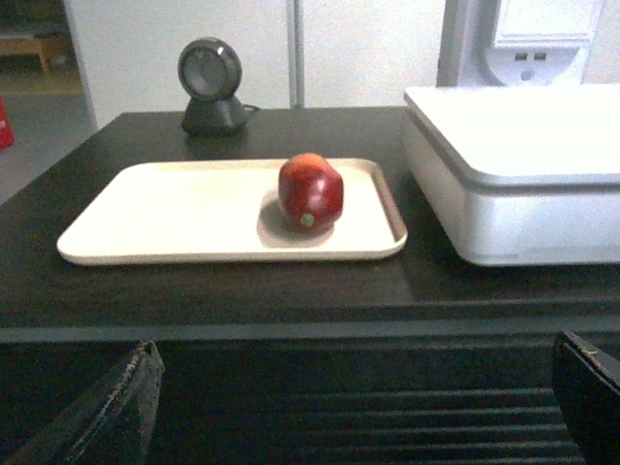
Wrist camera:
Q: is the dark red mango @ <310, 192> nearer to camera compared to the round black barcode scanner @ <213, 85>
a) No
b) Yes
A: b) Yes
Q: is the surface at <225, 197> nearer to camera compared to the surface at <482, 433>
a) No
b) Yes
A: a) No
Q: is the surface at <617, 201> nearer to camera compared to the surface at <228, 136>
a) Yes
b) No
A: a) Yes
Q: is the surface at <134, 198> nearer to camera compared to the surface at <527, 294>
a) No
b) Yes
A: a) No
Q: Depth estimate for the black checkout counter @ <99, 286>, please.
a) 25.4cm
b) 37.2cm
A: b) 37.2cm
